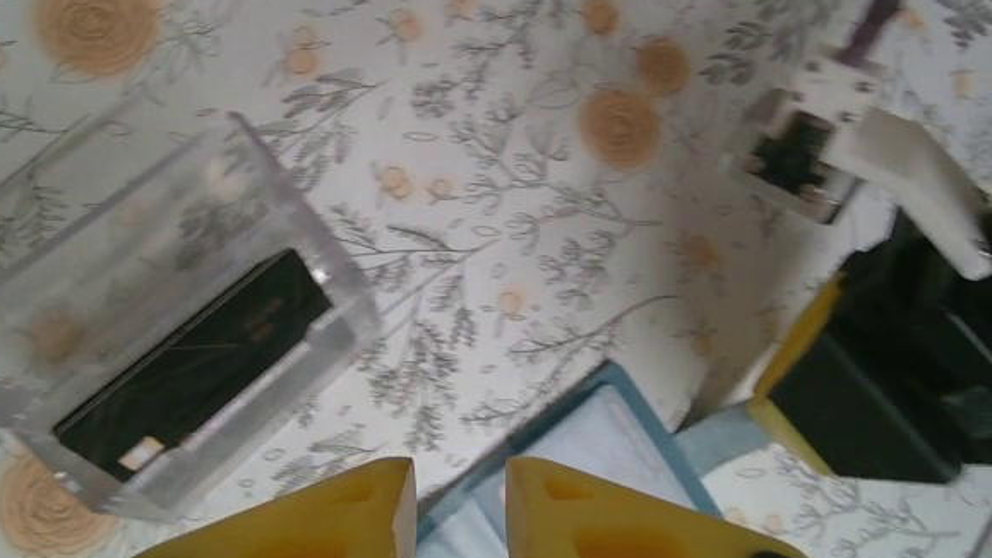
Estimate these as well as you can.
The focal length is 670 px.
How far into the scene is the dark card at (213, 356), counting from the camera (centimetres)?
20.5 cm or so.
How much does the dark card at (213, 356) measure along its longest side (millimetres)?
83 mm or so.
